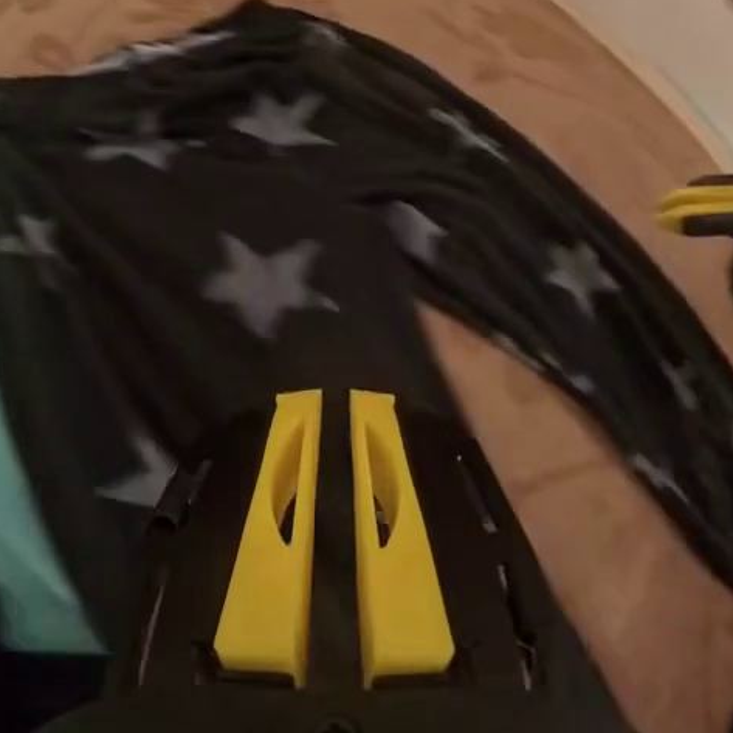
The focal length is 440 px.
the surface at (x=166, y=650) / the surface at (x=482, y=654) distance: 5.1 cm.
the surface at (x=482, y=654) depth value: 5.9 cm.
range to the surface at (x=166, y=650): 5.5 cm.
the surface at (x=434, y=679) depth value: 5.7 cm.
